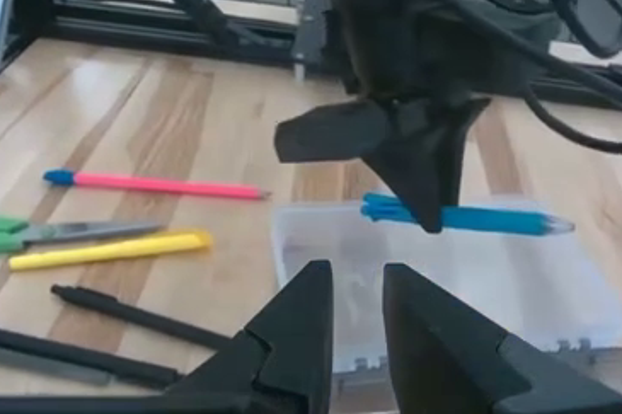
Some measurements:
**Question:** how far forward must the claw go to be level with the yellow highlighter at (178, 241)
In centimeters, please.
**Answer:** 26.4 cm

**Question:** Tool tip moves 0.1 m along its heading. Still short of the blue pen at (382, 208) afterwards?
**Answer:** yes

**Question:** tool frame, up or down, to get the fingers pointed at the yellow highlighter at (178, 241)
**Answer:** down

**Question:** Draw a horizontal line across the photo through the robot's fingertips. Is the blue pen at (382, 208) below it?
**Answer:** no

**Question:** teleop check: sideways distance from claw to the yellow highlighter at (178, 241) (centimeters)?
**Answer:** left by 10.4 cm

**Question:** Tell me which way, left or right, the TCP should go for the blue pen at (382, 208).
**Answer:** right

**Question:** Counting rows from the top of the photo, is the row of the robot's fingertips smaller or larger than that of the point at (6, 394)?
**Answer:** smaller

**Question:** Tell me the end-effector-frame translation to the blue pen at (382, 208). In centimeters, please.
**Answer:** right by 3.9 cm, then down by 8.5 cm, then forward by 24.0 cm

